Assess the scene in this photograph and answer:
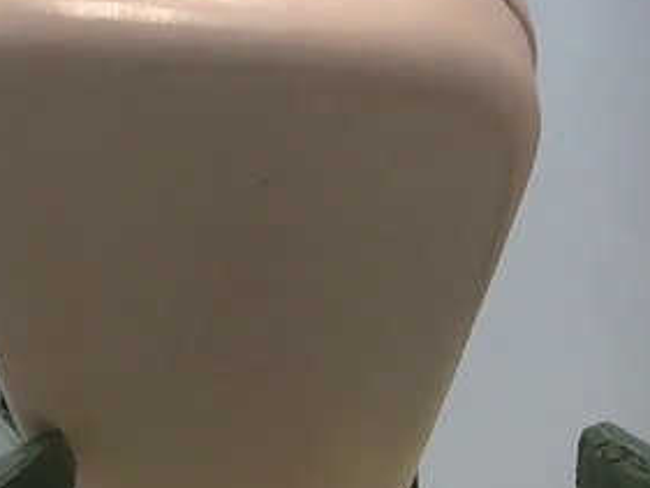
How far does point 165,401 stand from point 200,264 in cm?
3.0

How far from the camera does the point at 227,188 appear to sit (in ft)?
0.352

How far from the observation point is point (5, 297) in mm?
121

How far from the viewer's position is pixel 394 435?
144mm

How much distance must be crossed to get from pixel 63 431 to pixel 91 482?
1.7 cm

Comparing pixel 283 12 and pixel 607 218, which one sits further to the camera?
pixel 607 218

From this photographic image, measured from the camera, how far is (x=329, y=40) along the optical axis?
96mm

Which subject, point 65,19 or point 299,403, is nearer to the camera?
point 65,19

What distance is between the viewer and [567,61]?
640 mm

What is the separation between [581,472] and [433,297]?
1.92 inches

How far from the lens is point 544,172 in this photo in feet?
2.145

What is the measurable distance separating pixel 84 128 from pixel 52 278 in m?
0.025

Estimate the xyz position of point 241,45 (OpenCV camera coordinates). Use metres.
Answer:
(-0.008, -0.020, 0.095)

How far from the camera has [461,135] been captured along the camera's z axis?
0.102 meters

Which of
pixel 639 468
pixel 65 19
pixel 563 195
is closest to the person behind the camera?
pixel 65 19

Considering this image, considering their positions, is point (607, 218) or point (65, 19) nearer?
point (65, 19)

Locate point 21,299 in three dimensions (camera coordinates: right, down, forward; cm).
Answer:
(-4.0, 0.7, 12.1)

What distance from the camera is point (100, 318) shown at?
0.402 ft

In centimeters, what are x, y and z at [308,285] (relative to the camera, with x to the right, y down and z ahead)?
(-0.2, 0.6, 11.9)

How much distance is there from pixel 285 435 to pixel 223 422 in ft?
0.034

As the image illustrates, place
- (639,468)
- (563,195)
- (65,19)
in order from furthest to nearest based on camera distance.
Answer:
(563,195) > (639,468) > (65,19)

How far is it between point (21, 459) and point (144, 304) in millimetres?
30

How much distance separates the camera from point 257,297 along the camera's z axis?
120mm
